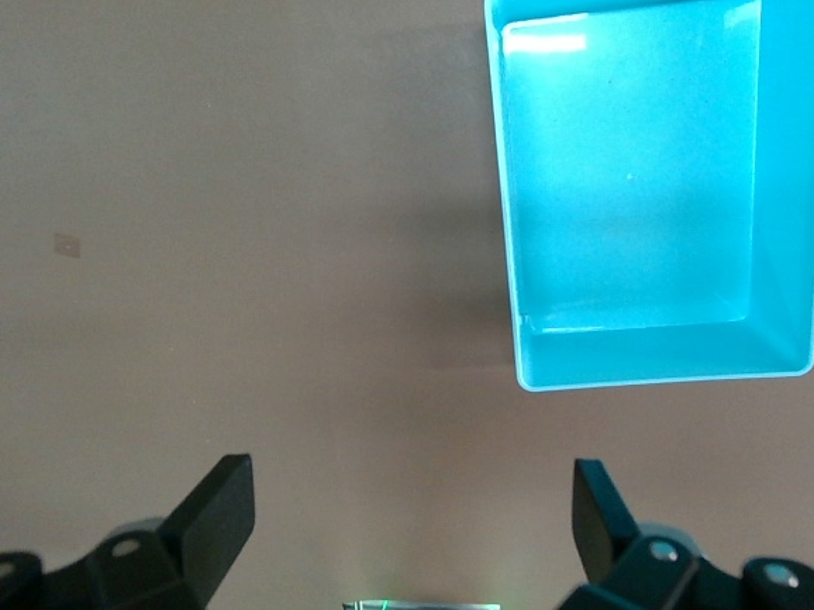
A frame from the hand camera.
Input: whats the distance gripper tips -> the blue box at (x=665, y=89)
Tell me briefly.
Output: That's about 0.434 m.
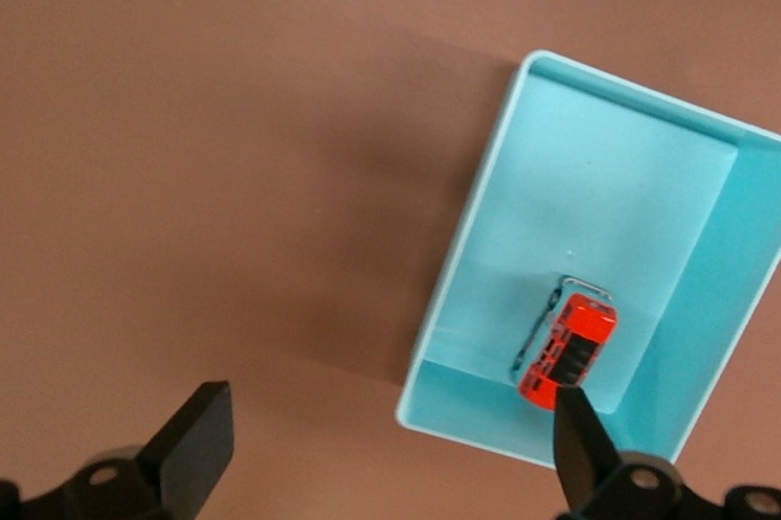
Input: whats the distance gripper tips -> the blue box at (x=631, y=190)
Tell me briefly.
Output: That's about 0.398 m.
